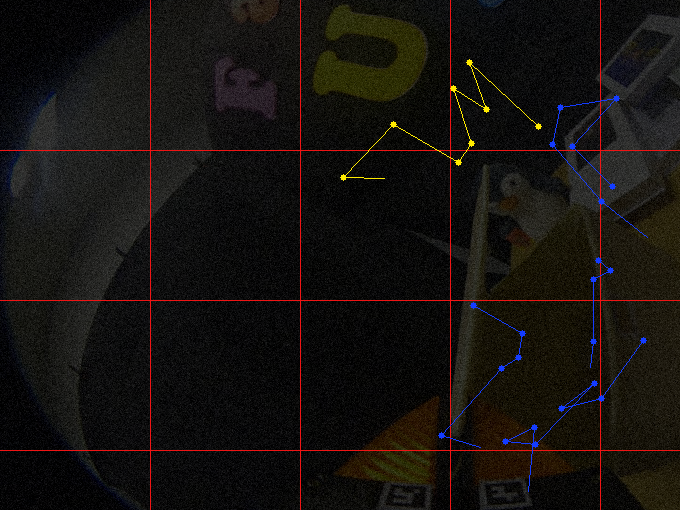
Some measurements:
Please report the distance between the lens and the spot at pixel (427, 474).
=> 69 mm
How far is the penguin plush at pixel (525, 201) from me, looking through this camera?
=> 460 mm
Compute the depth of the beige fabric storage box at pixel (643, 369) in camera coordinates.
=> 118 mm
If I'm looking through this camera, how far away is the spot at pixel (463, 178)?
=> 896 mm
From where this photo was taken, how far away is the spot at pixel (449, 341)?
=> 951 mm
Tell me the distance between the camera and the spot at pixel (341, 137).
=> 972 mm
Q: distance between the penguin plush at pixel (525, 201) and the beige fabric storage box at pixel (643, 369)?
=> 416 mm
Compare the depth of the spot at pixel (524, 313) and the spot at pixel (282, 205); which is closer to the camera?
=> The spot at pixel (524, 313)
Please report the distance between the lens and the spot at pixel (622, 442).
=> 88 mm
